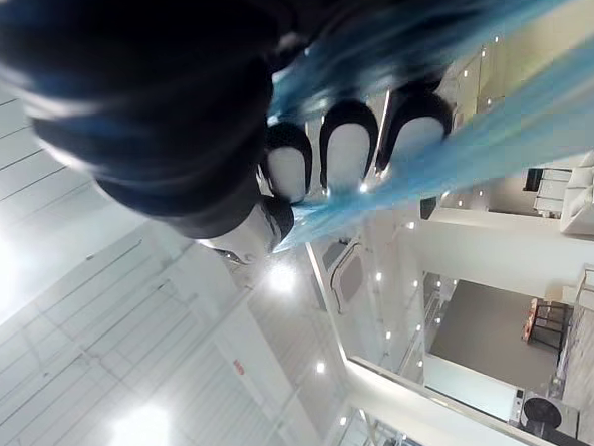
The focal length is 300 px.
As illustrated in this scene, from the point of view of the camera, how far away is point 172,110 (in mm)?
48

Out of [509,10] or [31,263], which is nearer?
[509,10]

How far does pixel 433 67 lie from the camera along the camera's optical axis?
0.085m

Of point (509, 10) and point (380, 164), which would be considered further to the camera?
point (380, 164)

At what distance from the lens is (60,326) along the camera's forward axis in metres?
1.681

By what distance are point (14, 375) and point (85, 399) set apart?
1.447ft

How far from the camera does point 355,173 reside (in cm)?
11.6

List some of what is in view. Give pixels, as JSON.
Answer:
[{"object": "blue film", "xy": [537, 115]}]

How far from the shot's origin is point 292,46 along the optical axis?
0.209 ft

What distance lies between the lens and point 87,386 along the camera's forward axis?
1.810 metres

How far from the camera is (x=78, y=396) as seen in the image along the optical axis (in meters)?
1.779

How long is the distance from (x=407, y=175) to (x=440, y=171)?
0.012 meters

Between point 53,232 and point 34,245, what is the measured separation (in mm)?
104

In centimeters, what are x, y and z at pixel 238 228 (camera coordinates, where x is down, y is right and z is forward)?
(0.2, -1.9, 9.5)

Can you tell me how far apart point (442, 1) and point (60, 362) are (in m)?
2.326

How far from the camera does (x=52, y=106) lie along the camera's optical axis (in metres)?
0.045

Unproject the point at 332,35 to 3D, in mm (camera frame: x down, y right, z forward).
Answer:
(-40, 7, 67)

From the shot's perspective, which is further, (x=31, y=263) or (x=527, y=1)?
(x=31, y=263)
